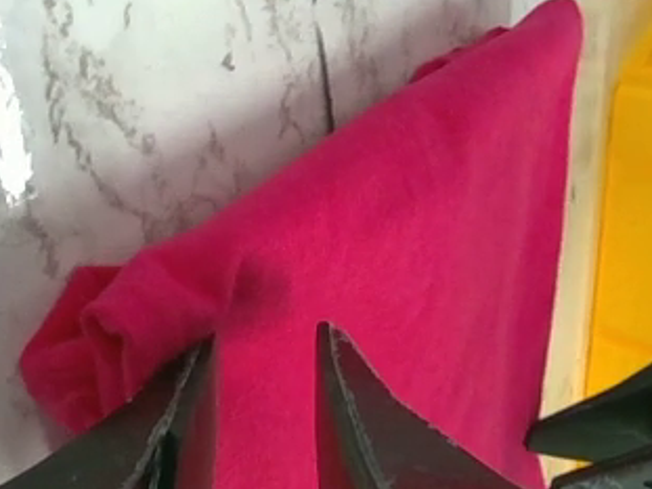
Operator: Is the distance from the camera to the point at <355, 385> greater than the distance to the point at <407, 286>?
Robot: No
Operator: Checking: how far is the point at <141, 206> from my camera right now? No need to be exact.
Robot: 149 mm from the camera.
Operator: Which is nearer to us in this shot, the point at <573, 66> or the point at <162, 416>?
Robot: It looks like the point at <162, 416> is nearer.
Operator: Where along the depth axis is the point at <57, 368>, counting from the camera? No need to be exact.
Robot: It's about 131 mm away.
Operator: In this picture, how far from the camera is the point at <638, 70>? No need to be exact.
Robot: Depth: 475 mm.
